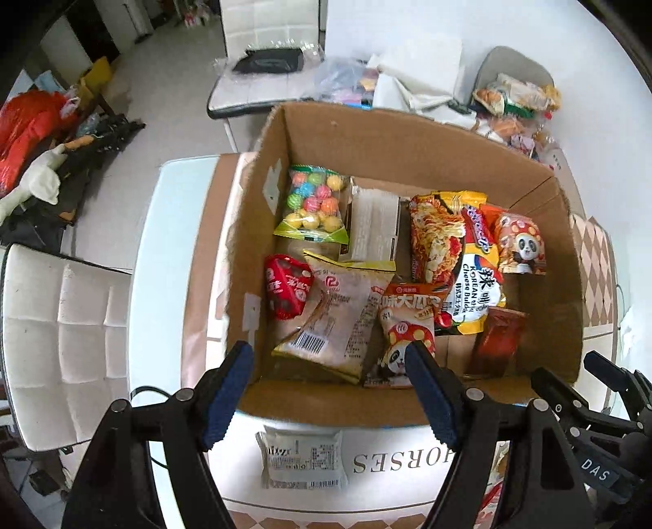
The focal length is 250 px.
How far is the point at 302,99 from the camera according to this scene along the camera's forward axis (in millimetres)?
667

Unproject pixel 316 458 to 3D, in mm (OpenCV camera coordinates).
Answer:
(-12, 192, 215)

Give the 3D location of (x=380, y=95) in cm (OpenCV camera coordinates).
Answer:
(15.6, -54.0, 59.3)

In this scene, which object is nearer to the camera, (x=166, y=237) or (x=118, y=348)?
(x=166, y=237)

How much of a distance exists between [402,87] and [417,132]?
627 mm

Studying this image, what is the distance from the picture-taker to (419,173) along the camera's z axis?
26.2 centimetres

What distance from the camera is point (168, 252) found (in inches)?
10.47

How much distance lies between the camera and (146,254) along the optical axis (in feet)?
0.868

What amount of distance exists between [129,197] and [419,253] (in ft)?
4.830

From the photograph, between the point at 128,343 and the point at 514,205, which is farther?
the point at 514,205

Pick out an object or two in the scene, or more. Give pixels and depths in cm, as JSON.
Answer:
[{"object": "beige pack", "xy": [338, 318], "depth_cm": 19.9}, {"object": "dark red pack", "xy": [499, 339], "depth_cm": 22.5}, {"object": "white pack", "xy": [301, 460], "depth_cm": 21.3}, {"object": "open cardboard box", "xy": [407, 138], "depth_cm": 21.1}, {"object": "small red pack", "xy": [287, 287], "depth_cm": 21.5}]

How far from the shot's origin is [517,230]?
0.217m

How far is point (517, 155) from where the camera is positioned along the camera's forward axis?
0.193 meters

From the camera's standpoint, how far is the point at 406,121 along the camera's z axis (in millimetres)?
192

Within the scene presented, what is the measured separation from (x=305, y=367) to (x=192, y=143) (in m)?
1.374

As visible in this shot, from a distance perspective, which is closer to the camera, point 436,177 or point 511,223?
point 511,223

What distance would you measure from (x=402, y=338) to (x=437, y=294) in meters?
0.054

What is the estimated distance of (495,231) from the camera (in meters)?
0.242
